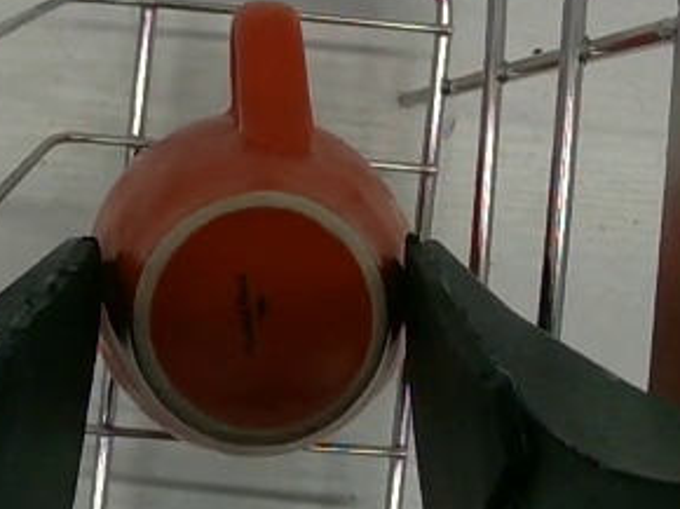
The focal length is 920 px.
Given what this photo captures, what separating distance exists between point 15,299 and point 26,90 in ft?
0.36

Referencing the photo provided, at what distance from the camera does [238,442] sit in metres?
0.13

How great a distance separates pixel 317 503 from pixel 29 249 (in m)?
0.09

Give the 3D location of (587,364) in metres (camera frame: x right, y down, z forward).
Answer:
(0.025, 0.011, 0.095)

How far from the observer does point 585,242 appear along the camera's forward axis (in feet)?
0.73

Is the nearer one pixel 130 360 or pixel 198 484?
pixel 130 360

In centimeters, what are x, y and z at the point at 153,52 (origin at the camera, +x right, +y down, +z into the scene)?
(-4.5, -4.8, 21.3)

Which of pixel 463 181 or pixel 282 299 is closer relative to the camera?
pixel 282 299

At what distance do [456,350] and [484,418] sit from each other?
0.75 inches

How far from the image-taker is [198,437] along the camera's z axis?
133 millimetres

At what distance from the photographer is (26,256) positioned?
0.21 metres

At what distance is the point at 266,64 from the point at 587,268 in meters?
0.12

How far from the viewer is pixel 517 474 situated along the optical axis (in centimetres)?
6.5

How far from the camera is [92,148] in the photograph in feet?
0.70

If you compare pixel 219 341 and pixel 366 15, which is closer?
pixel 219 341

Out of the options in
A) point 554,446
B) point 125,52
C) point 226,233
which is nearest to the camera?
point 554,446

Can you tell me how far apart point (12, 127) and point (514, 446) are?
0.551ft

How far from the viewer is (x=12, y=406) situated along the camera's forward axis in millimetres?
85

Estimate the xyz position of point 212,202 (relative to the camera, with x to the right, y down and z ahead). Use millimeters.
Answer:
(-18, -7, 125)

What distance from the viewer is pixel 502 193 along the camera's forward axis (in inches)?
8.73

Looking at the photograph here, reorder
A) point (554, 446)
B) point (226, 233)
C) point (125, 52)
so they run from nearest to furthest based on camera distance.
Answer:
point (554, 446)
point (226, 233)
point (125, 52)

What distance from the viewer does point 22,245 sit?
213 mm
